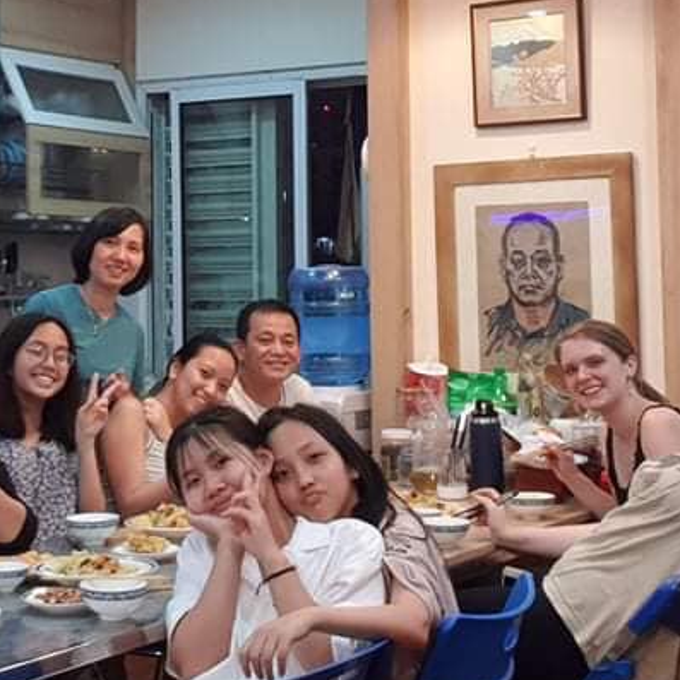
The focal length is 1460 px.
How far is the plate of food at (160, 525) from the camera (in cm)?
325.4
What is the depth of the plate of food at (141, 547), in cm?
296.3
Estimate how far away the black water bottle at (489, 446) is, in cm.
394.7
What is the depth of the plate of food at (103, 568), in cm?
268.2
